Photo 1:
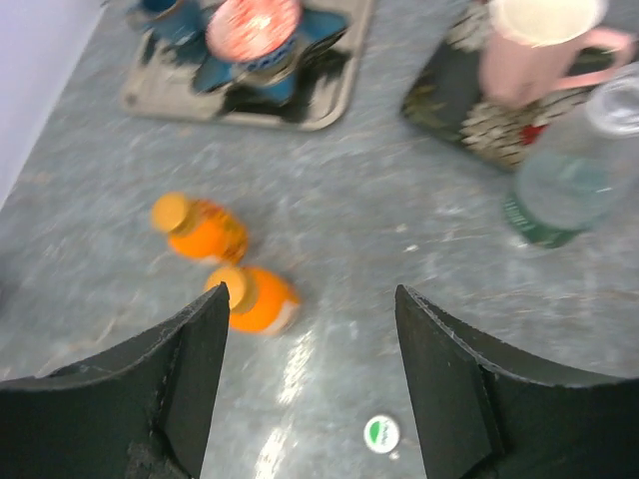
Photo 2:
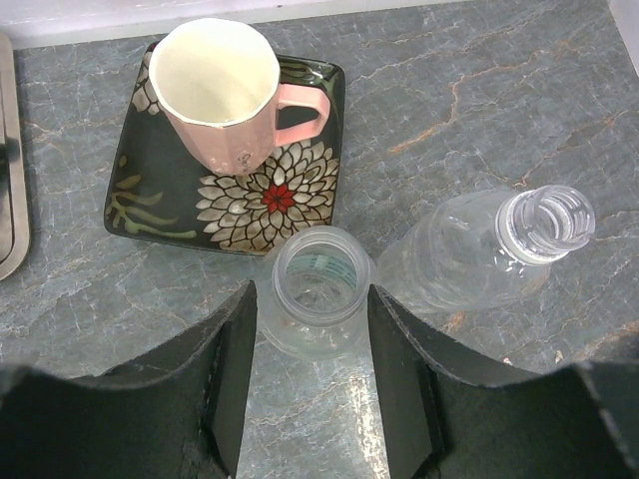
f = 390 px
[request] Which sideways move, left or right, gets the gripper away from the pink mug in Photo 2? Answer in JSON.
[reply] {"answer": "right"}
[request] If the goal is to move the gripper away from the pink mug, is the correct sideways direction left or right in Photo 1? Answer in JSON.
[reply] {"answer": "left"}
